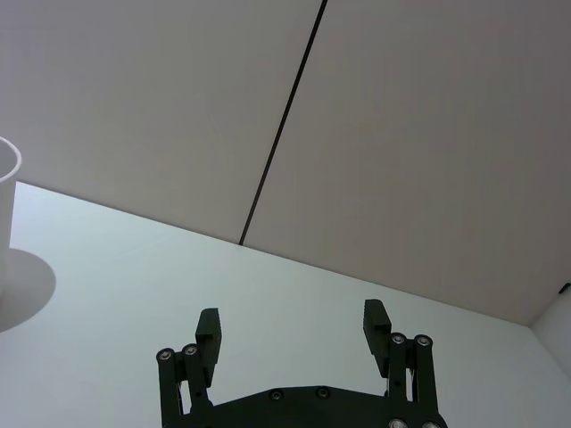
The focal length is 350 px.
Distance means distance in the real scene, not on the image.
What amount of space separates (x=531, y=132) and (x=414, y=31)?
0.495 ft

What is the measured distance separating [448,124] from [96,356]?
34.7 cm

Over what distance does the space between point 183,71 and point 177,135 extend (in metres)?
0.06

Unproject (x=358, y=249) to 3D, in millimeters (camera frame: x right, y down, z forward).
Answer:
(86, 41, 408)

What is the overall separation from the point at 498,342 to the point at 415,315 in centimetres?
10.8

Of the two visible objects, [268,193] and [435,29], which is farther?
[268,193]

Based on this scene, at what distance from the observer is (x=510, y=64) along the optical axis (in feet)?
0.97

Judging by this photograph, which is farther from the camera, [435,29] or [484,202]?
[484,202]

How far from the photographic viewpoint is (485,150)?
338 millimetres

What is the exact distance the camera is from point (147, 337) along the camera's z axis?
0.872 ft

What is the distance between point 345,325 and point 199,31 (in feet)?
0.98

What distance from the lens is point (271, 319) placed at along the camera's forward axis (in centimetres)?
32.3

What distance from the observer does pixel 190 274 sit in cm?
33.7

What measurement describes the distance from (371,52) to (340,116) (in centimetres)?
5.9

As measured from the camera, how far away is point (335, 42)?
292mm

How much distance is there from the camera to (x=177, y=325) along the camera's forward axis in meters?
0.28

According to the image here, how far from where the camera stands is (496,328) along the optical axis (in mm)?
425

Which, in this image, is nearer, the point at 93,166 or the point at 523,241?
the point at 93,166

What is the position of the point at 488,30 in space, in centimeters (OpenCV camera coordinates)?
(16.6, -15.0, 28.3)

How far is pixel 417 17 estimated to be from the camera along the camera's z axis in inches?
11.01

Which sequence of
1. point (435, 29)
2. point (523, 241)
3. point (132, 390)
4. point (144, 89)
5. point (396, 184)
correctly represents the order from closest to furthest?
point (132, 390) → point (435, 29) → point (144, 89) → point (396, 184) → point (523, 241)

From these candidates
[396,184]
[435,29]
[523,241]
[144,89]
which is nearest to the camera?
[435,29]

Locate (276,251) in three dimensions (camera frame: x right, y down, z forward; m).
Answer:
(-0.009, 0.044, 0.413)
